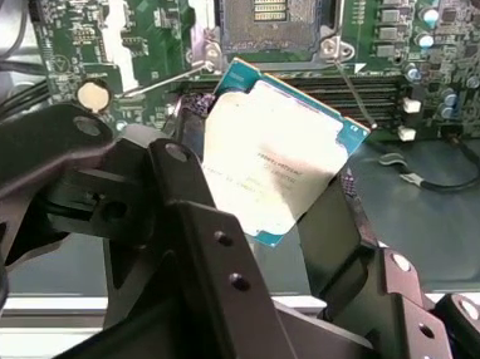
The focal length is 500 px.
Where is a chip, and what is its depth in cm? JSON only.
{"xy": [278, 160], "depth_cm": 14.6}
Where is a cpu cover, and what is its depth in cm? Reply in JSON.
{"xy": [145, 14], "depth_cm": 29.4}
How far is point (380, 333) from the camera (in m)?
0.096
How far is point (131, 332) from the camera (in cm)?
7.1
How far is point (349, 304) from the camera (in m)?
0.115
